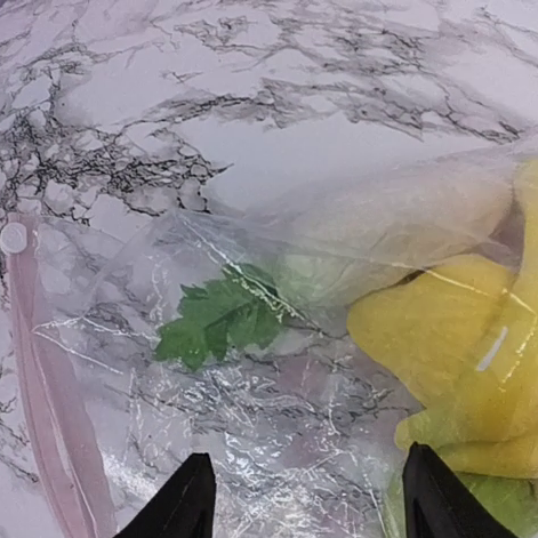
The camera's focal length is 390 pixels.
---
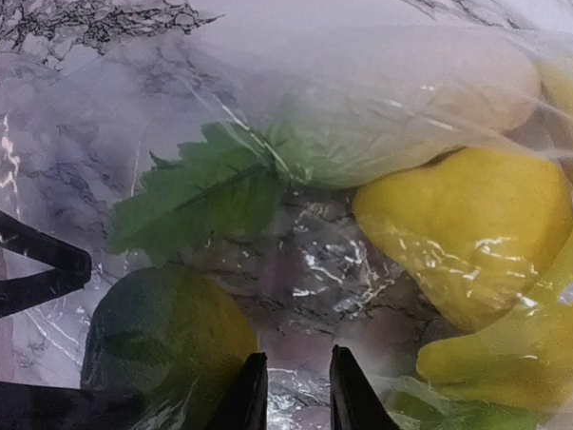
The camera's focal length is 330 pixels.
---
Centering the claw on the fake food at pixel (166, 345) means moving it 0.035 m to the left and 0.020 m up.
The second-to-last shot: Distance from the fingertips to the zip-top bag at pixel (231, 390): 0.118 m.
